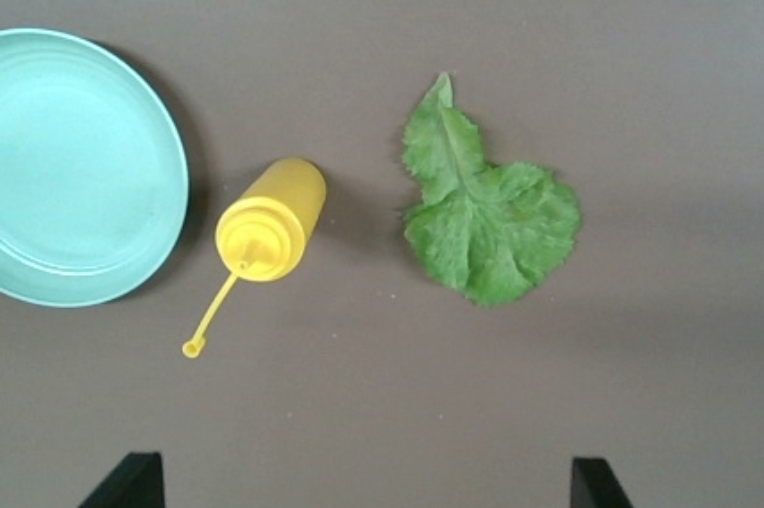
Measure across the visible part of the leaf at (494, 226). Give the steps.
True size ≈ 14.3 cm
Opposite edges: (405, 144), (546, 275)
Size in the image = √((546 − 405)² + (275 − 144)²) = 192 px
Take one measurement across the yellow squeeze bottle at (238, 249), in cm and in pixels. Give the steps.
True size ≈ 3.9 cm
Opposite edges: (216, 227), (269, 280)
Size in the image = √((269 − 216)² + (280 − 227)²) = 75 px
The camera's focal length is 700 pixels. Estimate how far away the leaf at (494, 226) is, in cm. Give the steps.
Distance = focal length × true size / size in the image = 700 × 14.3 / 192 = 52.1 cm
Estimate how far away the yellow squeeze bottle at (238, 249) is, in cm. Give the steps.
Distance = focal length × true size / size in the image = 700 × 3.9 / 75 = 36.4 cm
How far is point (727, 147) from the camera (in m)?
0.493
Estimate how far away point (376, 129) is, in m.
0.494
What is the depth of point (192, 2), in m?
0.473
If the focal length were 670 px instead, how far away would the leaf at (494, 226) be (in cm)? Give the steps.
Distance = focal length × true size / size in the image = 670 × 14.3 / 192 = 49.9 cm
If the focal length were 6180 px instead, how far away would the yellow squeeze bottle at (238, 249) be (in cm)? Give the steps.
Distance = focal length × true size / size in the image = 6180 × 3.9 / 75 = 321.4 cm
